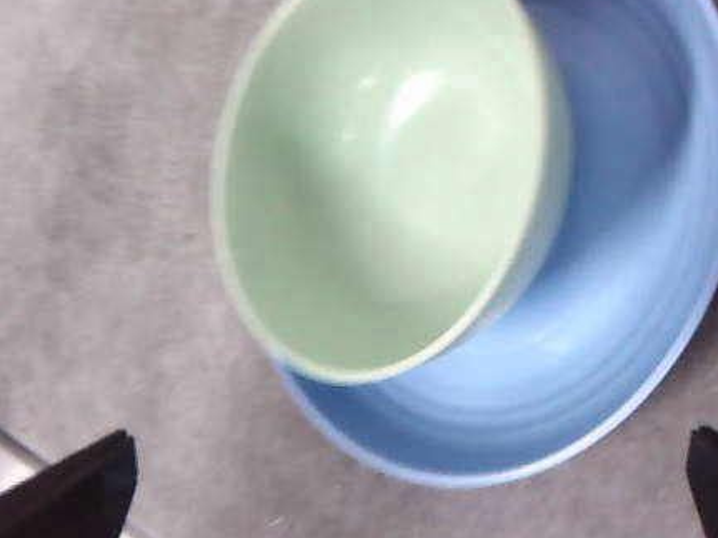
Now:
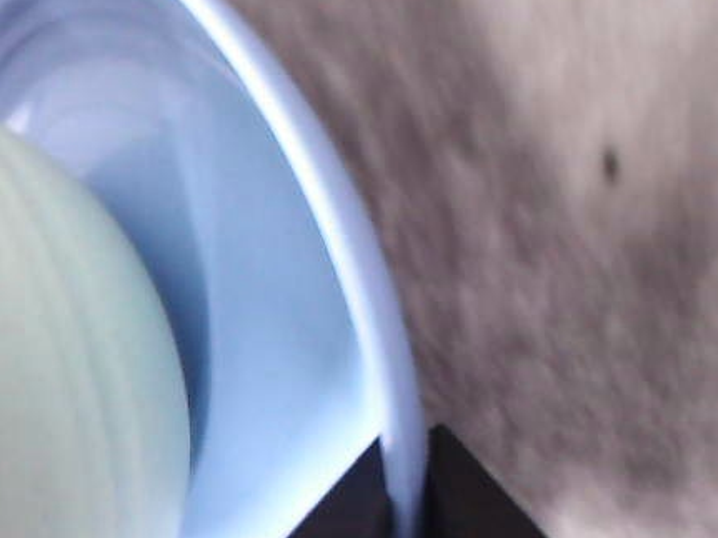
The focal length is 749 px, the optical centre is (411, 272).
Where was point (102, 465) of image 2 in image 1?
[546, 150]
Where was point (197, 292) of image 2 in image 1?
hidden
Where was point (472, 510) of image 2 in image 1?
on the gripper
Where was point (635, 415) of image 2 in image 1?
out of view
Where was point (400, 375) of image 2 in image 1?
out of view
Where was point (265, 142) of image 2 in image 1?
[634, 17]
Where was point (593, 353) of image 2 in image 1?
out of view
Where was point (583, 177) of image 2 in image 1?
out of view
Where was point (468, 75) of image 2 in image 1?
out of view
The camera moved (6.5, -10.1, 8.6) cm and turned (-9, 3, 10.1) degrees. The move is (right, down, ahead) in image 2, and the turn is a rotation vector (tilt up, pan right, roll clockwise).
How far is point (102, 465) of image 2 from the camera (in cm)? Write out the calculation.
In image 1: (546, 150)
Lens distortion: small
Corrected for the turn = (546, 150) rotated by (9, -3, -10.1) degrees = (476, 8)
Parallax in y = 8 - 465 = -457 px
Pixels from centre = 8 - 272 = -264 px
Depth = (focal length * move down - pixels from centre * move ahead) / parallax = (749 * (-10.1) - (-264) * 8.6) / (-457) = (-7564.9 - (-2270.4)) / (-457) = -5294.5 / (-457) = 11.6 cm
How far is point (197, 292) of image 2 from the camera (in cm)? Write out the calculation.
In image 1: hidden, so can't triangulate
Depth by eye: about 15.5 cm
